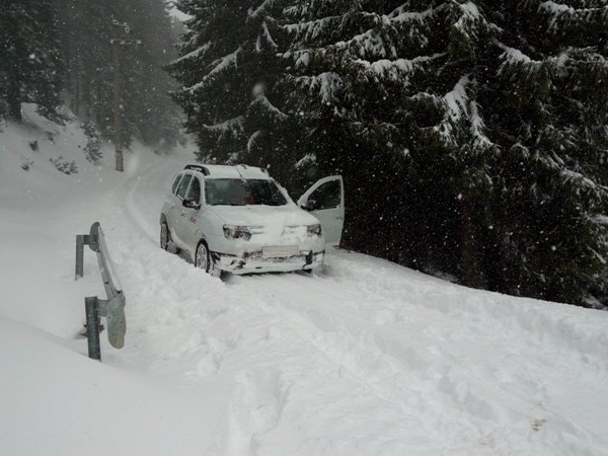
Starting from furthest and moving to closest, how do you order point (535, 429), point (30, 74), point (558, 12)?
point (30, 74) → point (558, 12) → point (535, 429)

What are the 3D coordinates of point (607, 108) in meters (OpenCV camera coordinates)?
(5.65, -2.22, 8.62)

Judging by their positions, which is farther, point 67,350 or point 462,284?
point 462,284

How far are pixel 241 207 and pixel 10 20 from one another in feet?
80.2

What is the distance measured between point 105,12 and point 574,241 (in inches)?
1630

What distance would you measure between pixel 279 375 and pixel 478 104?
6.94 m

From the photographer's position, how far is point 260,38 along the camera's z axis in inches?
622

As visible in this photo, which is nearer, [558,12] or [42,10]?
[558,12]

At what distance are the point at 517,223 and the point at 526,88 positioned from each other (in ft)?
9.39

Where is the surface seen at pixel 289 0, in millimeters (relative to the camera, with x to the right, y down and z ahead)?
(-518, -7830, 15475)

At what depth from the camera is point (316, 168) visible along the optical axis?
11.4 metres

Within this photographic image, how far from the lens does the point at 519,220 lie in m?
9.48

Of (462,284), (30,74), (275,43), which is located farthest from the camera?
(30,74)

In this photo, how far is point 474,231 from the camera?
10275 millimetres

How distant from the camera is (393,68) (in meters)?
8.30

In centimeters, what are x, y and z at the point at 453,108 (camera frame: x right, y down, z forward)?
(264, -211, 807)

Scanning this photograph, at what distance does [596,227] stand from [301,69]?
642cm

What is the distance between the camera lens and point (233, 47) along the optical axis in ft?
54.4

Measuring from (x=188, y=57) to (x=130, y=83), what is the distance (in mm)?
28482

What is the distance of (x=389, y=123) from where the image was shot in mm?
8955

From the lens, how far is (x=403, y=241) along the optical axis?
11679 mm

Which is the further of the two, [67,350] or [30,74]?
[30,74]

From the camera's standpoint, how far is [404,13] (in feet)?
27.7
